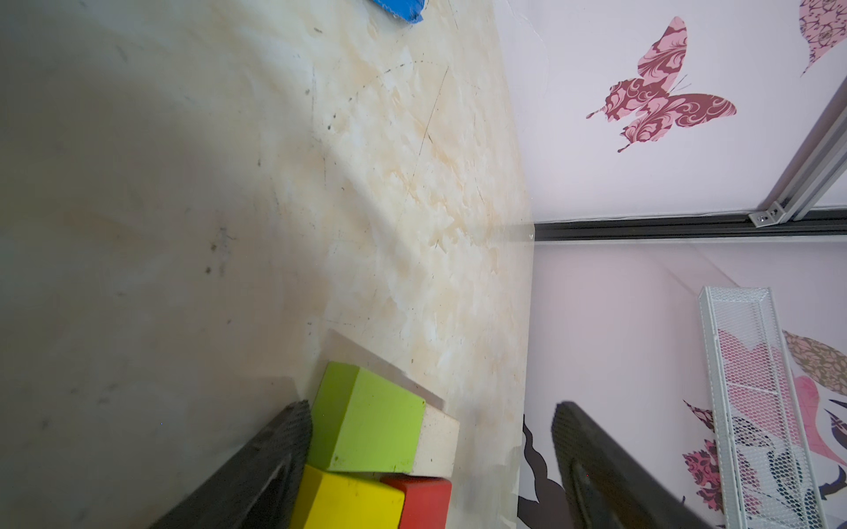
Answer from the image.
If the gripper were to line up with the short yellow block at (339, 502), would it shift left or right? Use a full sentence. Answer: Compared with the jaws, the short yellow block at (339, 502) is off to the left.
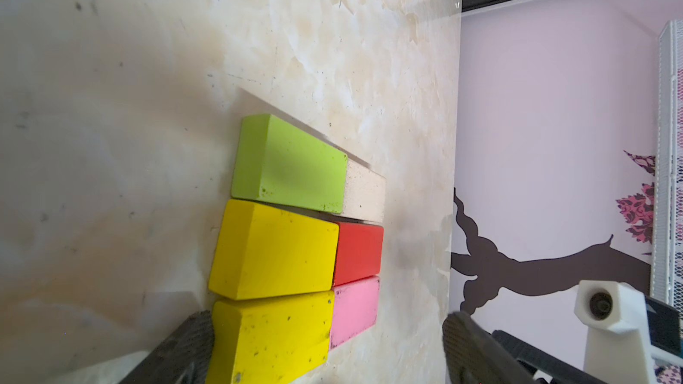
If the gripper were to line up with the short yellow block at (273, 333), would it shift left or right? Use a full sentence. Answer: Compared with the jaws, the short yellow block at (273, 333) is off to the left.
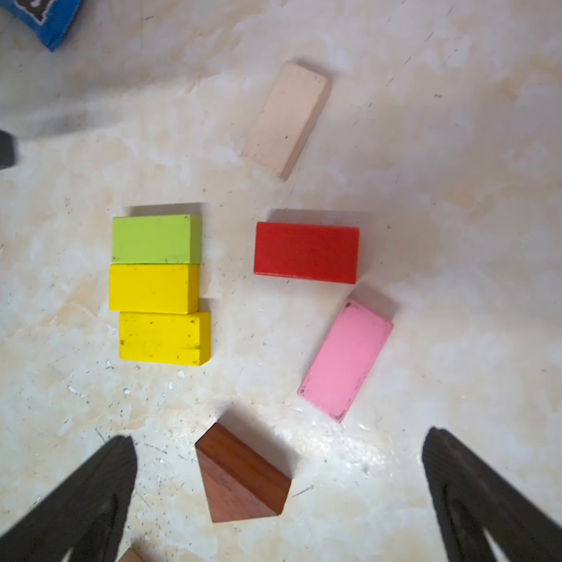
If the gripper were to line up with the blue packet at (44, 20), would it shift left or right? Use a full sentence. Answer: Compared with the jaws, the blue packet at (44, 20) is off to the left.
